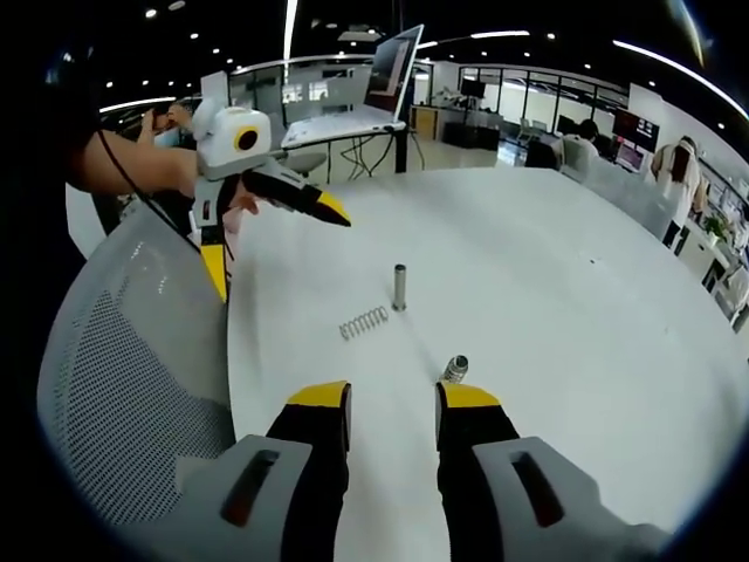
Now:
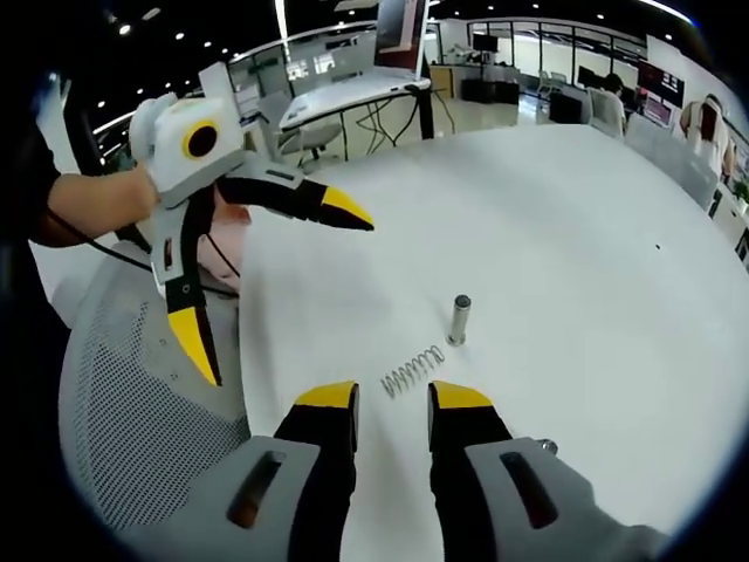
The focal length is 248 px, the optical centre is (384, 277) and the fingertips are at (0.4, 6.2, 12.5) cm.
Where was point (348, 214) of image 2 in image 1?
[334, 213]
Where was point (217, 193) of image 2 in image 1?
[240, 183]
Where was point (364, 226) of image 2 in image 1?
[344, 223]
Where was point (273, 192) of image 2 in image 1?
[283, 189]
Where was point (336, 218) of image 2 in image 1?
[325, 214]
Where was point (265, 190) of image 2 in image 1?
[278, 186]
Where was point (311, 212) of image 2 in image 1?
[308, 208]
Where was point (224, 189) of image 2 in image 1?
[246, 180]
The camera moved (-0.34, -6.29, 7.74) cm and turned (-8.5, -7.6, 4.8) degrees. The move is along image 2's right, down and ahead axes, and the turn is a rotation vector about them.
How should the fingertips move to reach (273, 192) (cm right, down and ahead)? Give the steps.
Same point in image 1: (283, 189)
Lens distortion: too large to triangulate
Estimated depth ≈ 16.5 cm
Right of the camera ≈ -8.3 cm
Down from the camera ≈ -6.4 cm
From the fingertips = (right, down, depth) − fingertips = (-8.3, -6.4, 16.5) − (0.4, 6.2, 12.5) = (-8.7, -12.6, 4.0) cm
Would closing now pinch that exact spot? no
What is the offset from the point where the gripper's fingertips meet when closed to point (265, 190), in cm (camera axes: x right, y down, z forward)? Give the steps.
Same point in image 1: (278, 186)
Lens distortion: too large to triangulate
Estimated depth ≈ 16.3 cm
Right of the camera ≈ -8.9 cm
Down from the camera ≈ -6.6 cm
From the fingertips = (right, down, depth) − fingertips = (-8.9, -6.6, 16.3) − (0.4, 6.2, 12.5) = (-9.3, -12.8, 3.8) cm
Would closing now pinch that exact spot? no
